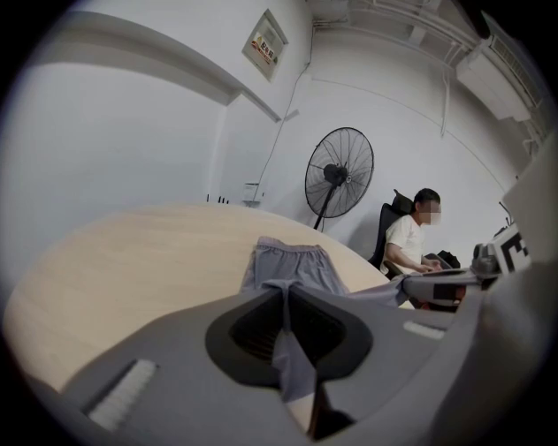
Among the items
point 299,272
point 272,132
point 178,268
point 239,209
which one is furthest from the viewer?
point 272,132

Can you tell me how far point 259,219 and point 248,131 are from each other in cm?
96.3

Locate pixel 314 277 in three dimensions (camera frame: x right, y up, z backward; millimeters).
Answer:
(82, -128, -289)

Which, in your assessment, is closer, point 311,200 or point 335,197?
point 311,200

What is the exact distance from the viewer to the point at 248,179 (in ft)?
4.378

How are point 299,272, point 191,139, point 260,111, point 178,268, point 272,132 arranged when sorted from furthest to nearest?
point 272,132
point 260,111
point 191,139
point 299,272
point 178,268

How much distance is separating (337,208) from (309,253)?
3.221ft

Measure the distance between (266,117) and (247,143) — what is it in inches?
14.31

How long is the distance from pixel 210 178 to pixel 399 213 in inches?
62.82

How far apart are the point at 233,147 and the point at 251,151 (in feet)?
0.760

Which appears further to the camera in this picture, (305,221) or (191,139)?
(305,221)

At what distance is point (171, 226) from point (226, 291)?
24.8 centimetres

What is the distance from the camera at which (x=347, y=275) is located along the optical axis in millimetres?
338

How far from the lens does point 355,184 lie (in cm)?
109.6

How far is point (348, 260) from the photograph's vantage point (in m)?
0.412

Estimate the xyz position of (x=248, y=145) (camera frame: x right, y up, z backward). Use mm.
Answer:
(-281, 724, -1112)

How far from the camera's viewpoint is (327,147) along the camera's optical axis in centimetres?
81.2

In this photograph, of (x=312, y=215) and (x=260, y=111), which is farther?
(x=312, y=215)

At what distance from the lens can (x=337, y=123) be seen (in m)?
1.140

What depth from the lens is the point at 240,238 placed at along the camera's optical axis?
35.2 cm

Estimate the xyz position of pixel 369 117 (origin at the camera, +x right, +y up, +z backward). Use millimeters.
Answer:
(939, 1111, -993)

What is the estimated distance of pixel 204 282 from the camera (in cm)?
20.4

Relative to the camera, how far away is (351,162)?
975mm
